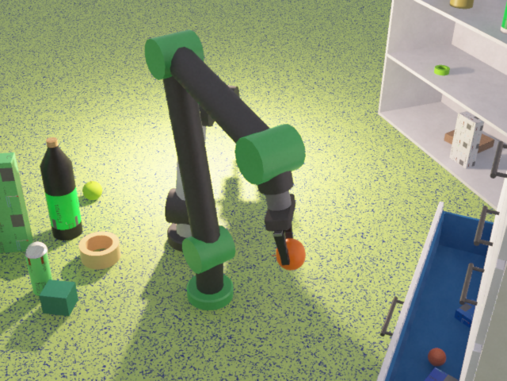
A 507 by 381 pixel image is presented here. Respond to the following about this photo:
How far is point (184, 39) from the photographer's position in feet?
4.75

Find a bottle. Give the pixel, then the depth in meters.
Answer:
[60, 192], 1.842 meters

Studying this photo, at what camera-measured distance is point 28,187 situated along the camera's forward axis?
2167 mm

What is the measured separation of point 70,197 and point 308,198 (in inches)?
29.41

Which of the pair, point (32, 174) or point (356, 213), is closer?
point (356, 213)

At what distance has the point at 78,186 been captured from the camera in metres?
2.18

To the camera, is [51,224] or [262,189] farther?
[51,224]

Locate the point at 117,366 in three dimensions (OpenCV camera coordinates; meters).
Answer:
(-0.316, 0.408, 1.534)

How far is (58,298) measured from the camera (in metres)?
1.64

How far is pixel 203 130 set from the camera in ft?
5.91

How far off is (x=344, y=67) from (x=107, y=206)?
1447mm

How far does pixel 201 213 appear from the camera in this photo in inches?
62.24

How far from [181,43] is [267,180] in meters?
0.41

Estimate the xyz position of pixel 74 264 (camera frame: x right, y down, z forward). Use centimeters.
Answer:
(-49.9, 20.7, 184.0)

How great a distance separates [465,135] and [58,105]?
5.196ft

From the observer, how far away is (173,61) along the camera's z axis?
142.0 centimetres

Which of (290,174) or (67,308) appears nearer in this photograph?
(290,174)

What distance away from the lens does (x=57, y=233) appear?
1922 millimetres
